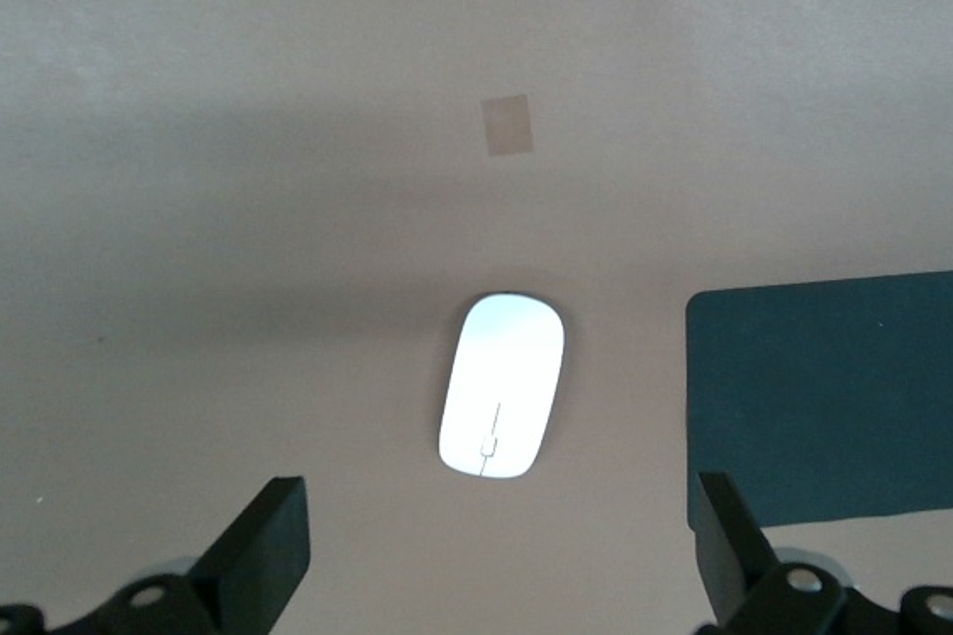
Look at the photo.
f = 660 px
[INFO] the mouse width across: 59mm
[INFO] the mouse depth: 365mm
